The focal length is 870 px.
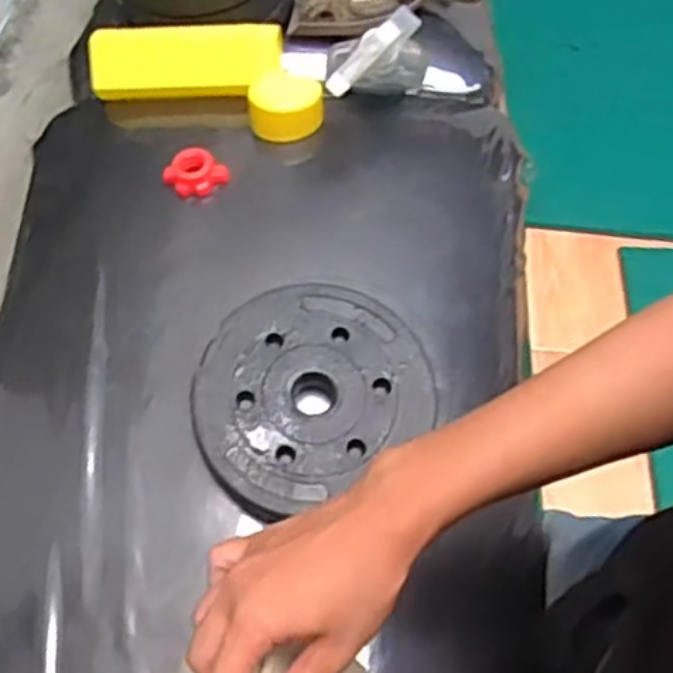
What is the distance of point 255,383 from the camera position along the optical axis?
2.057ft

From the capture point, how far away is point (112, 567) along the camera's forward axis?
1.981 feet

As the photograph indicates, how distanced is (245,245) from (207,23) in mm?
254

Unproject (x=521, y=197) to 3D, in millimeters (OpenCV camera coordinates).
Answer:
(165, -128, 786)

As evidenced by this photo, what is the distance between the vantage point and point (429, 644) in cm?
58.7

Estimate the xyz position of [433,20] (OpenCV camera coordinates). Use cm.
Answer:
(9.9, -32.8, 87.5)

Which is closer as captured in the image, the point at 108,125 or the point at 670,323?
the point at 670,323

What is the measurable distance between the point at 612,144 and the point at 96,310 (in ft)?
4.977

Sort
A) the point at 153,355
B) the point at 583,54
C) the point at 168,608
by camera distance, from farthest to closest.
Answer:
the point at 583,54 → the point at 153,355 → the point at 168,608

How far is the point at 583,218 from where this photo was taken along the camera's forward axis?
200.2 centimetres

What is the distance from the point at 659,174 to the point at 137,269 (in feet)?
5.157

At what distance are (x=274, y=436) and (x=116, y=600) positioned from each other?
15.1cm

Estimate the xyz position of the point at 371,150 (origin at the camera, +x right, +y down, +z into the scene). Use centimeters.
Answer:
(3.0, -17.0, 77.4)

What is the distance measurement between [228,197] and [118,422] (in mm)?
208

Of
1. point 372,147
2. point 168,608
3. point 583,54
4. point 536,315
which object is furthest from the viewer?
point 583,54

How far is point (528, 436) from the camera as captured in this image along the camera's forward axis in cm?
41.1

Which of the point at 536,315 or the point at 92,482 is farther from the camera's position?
the point at 536,315

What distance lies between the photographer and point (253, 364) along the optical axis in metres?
0.632

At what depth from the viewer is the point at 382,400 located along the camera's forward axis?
0.626m

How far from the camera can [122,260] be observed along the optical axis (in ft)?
2.284

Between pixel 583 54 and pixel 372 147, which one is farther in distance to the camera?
pixel 583 54

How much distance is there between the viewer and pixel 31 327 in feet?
2.335

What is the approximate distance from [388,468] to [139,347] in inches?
12.37
